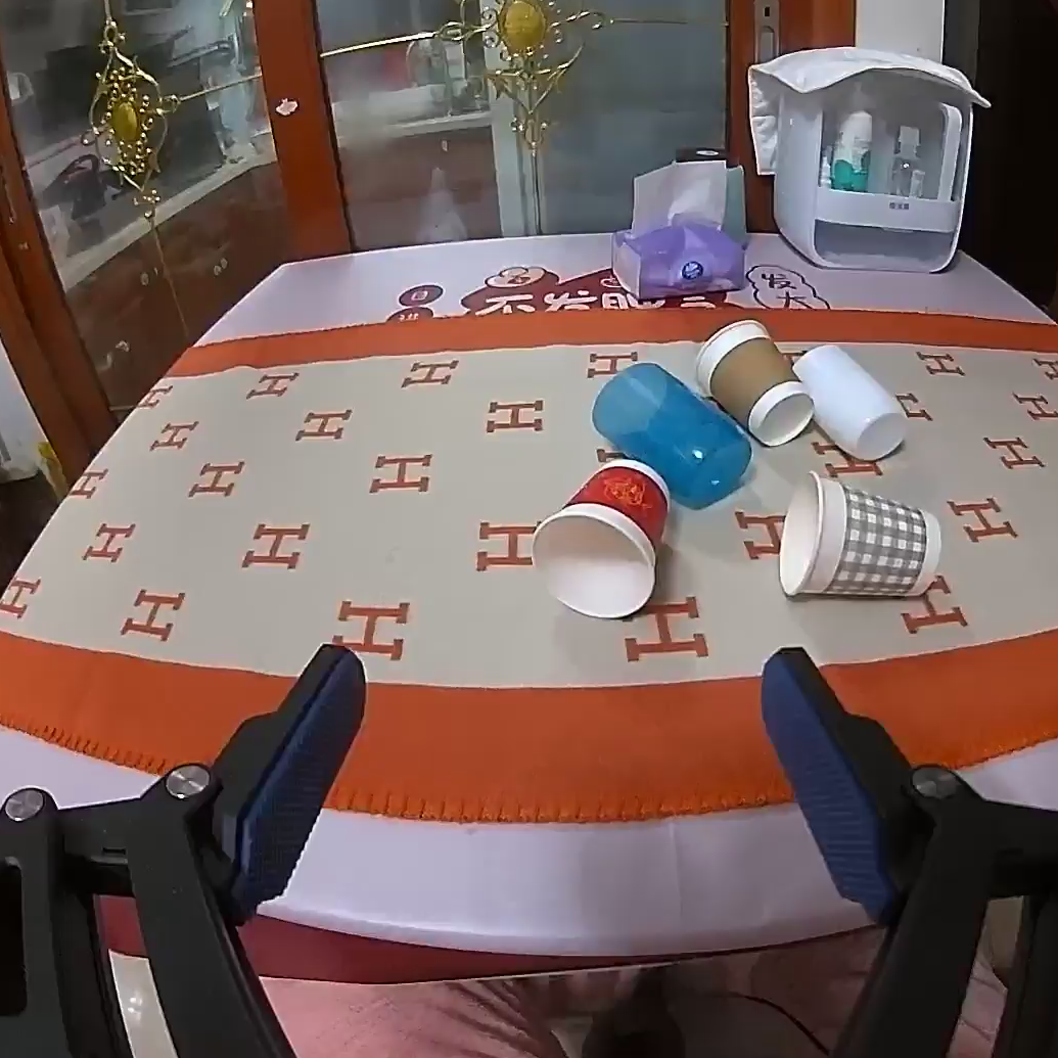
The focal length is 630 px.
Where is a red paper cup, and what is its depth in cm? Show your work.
Pixel: (595, 549)
Endpoints: (583, 613), (613, 461)
Size in pixels = √((613 − 583)² + (613 − 461)²) = 155 px
True size ≈ 9.5 cm
Depth = focal length × true size ÷ size in pixels = 630 × 9.5 ÷ 155 = 38.6 cm
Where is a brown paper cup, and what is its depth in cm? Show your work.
Pixel: (743, 369)
Endpoints: (715, 335), (790, 440)
Size in pixels = √((790 − 715)² + (440 − 335)²) = 129 px
True size ≈ 10.4 cm
Depth = focal length × true size ÷ size in pixels = 630 × 10.4 ÷ 129 = 50.8 cm
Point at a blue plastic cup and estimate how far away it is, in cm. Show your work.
Pixel: (646, 410)
Endpoints: (611, 378), (735, 489)
Size in pixels = √((735 − 611)² + (489 − 378)²) = 166 px
True size ≈ 12.1 cm
Depth = focal length × true size ÷ size in pixels = 630 × 12.1 ÷ 166 = 45.9 cm
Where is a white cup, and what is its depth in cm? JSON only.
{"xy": [857, 410], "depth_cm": 44.2}
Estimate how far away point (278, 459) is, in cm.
50.7
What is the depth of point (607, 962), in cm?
23.0
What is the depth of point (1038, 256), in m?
2.173
